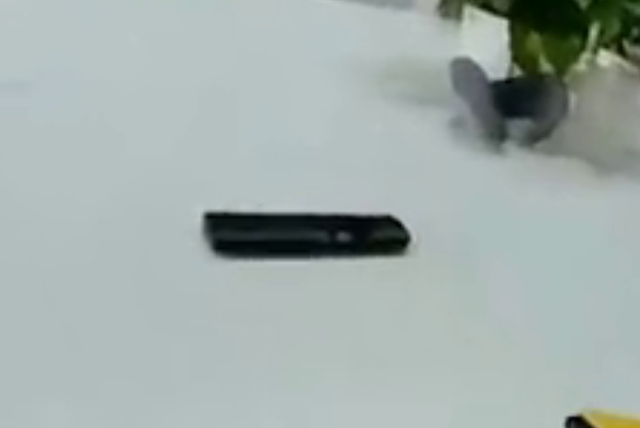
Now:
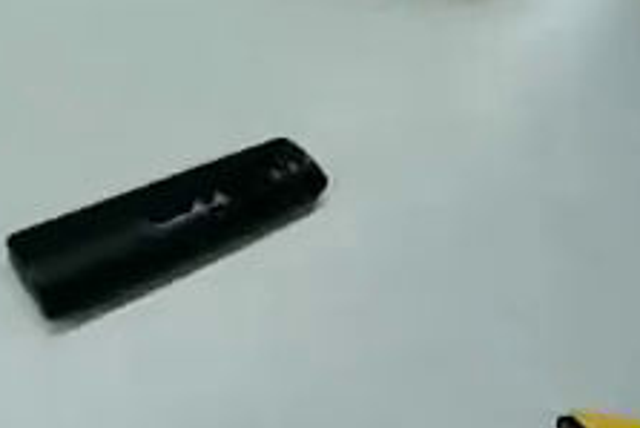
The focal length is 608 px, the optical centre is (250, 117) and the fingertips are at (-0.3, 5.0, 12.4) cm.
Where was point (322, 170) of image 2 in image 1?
[410, 238]
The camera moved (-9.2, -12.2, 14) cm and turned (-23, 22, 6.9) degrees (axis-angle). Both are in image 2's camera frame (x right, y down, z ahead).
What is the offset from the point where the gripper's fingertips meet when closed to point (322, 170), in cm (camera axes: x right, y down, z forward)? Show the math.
Same point in image 1: (410, 238)
Lens distortion: small
Corrected for the turn = (410, 238) rotated by (23, -22, -6.9) degrees = (168, -17)
Parallax in y = -17 - 170 = -187 px
Pixels from centre = -17 - 117 = -134 px
Depth = (focal length × move down - pixels from centre × move ahead) / parallax = (608 × (-12.2) - (-134) × 14) / (-187) = (-7417.6 - (-1876)) / (-187) = -5541.6 / (-187) = 29.6 cm
Right of the camera = (x - centre x) × depth / focal length = (322 - 250) × 29.6 / 608 = 3.5 cm
Down from the camera = (y - centre y) × depth / focal length = (170 - 117) × 29.6 / 608 = 2.6 cm
Offset = (right, down, depth) - fingertips = (3.5, 2.6, 29.6) - (-0.3, 5.0, 12.4) = (3.8, -2.4, 17.2) cm
Is that point where the fingertips would close? no
